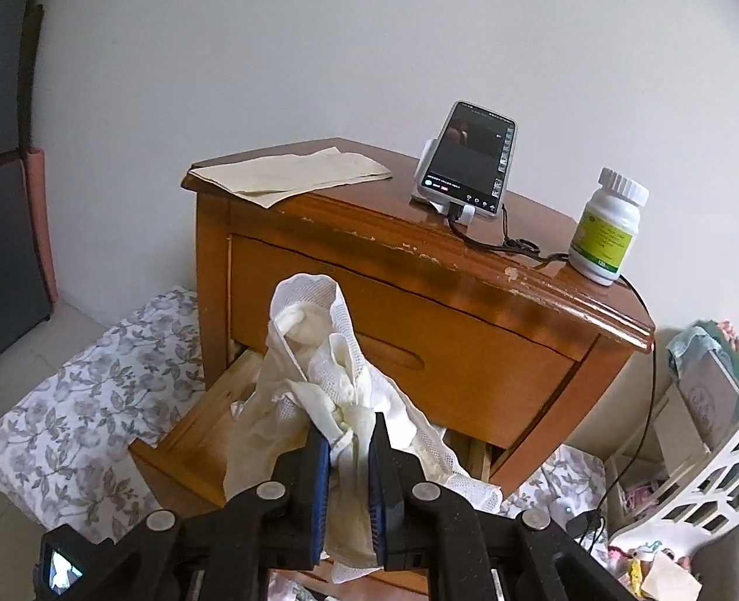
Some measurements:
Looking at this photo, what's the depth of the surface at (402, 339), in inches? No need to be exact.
Depth: 14 inches.
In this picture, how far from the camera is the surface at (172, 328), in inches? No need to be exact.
It's roughly 31 inches from the lens.
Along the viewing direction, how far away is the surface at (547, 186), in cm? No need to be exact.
About 58 centimeters.
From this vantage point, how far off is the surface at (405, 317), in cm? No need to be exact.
Estimated at 35 centimeters.
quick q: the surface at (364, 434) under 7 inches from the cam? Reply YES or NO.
YES
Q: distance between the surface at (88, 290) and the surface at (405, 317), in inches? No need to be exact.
About 61 inches apart.
